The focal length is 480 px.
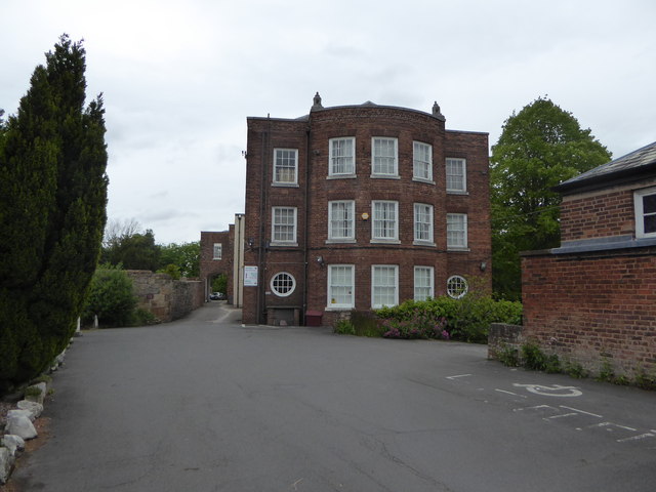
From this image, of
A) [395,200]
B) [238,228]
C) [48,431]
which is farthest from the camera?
[238,228]

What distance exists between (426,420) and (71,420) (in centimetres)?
455

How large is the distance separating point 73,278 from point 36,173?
1.50 metres

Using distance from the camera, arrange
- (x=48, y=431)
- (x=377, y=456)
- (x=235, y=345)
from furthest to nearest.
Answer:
(x=235, y=345)
(x=48, y=431)
(x=377, y=456)

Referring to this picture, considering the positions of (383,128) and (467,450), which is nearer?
(467,450)

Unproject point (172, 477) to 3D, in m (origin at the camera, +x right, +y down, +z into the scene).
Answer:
(-1.40, 2.08, 4.35)

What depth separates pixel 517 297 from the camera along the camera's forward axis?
1170 inches

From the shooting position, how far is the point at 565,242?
10234mm

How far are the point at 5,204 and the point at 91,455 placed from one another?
3334mm

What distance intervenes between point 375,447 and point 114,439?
2930 mm

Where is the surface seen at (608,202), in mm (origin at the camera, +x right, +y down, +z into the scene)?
(5553, -863, 9578)

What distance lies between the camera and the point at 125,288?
21.9m

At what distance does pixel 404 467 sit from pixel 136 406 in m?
4.26

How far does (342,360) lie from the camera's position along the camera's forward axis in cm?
1140

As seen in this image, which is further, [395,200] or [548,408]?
[395,200]

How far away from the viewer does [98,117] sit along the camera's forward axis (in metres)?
7.45

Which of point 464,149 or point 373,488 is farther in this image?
point 464,149

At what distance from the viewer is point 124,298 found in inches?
858

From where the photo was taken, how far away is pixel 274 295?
23375mm

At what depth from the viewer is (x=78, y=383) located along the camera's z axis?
8672 mm

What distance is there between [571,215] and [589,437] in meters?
5.98

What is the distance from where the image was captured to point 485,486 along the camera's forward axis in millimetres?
4109

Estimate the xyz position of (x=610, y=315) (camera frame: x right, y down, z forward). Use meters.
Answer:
(4.87, 1.19, 8.34)
